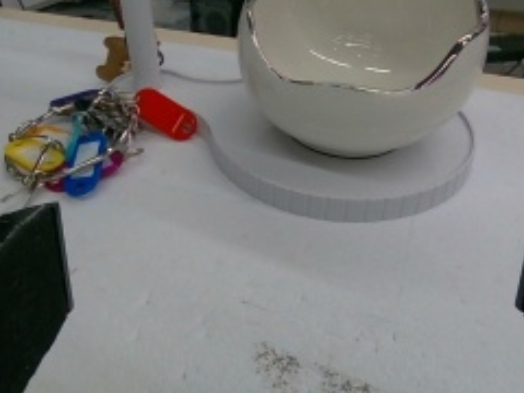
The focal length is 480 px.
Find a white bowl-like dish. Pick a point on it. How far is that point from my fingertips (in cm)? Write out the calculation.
Where the fingertips would meet: at (279, 228), depth ≈ 11.2 cm
White bowl-like dish: at (365, 20), depth ≈ 29.9 cm
Forward = object depth - fingertip depth = 29.9 - 11.2 = 18.7 cm
Right of the fingertips ≈ 6.9 cm
Down from the fingertips ≈ -12.0 cm
Straight-line distance = √(forward² + right² + down²) = √(18.7² + 6.9² + (-12.0)²) = 23.3 cm
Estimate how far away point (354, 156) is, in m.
0.27
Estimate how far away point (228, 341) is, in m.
0.20
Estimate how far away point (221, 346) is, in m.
0.20
